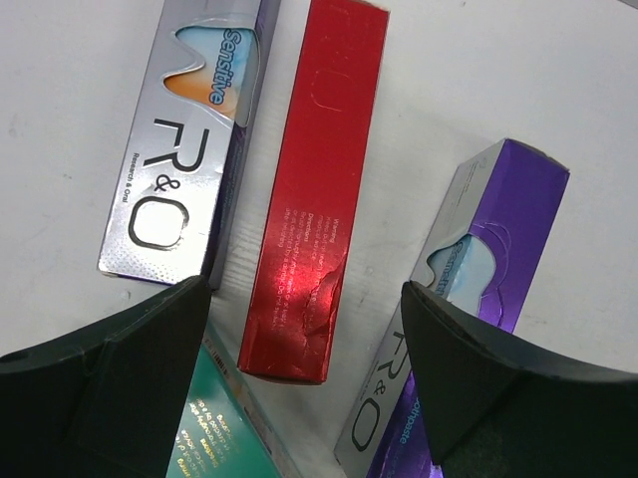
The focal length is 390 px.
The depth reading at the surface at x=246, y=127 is two hundred seven millimetres.
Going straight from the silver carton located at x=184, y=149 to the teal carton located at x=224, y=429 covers one hundred twenty-five millimetres.
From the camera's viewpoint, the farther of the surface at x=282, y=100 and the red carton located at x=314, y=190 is the surface at x=282, y=100.
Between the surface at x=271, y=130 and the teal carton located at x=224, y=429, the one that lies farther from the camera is the surface at x=271, y=130.
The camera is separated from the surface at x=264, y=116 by two hundred thirty-one millimetres.
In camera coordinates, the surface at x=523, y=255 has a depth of one hundred eighty-nine millimetres.
